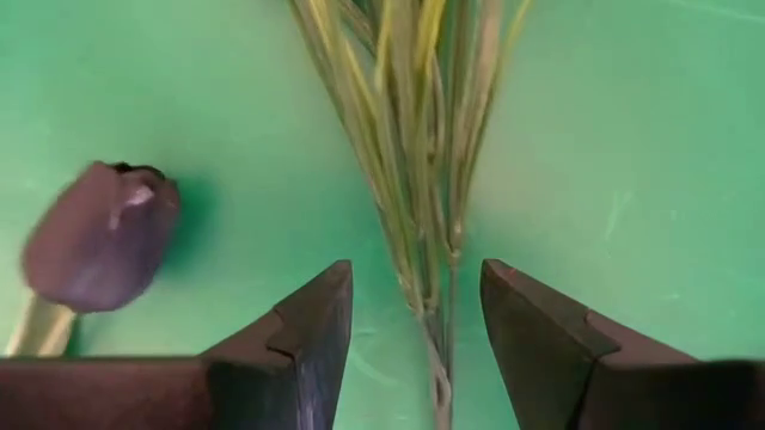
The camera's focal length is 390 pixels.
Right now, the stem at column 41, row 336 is 5 in from the gripper tips.
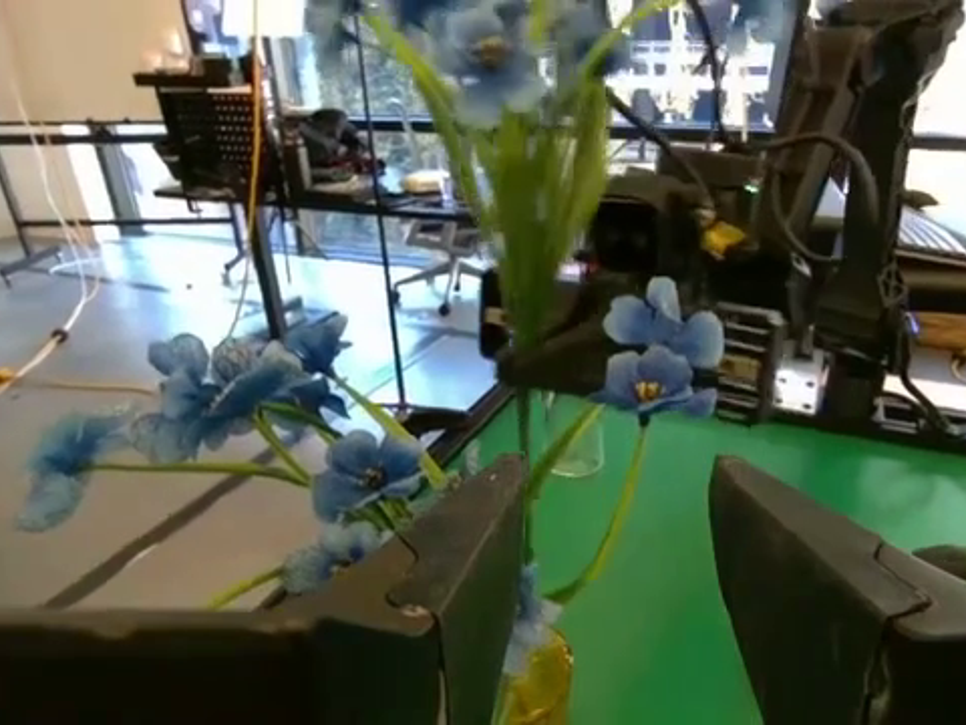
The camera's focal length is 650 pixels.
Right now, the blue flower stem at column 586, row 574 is 16 in from the gripper tips.
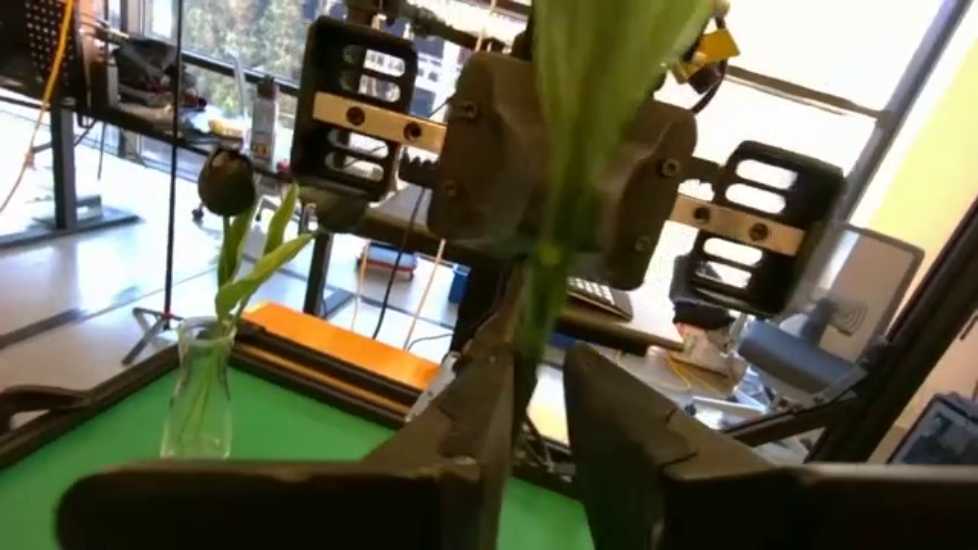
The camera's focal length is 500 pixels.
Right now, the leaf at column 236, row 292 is 14 in from the gripper tips.
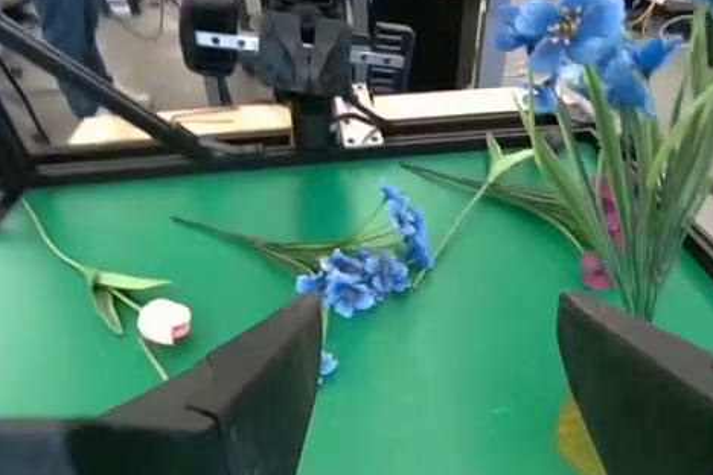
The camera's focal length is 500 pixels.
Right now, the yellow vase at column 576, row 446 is 11 in from the gripper tips.
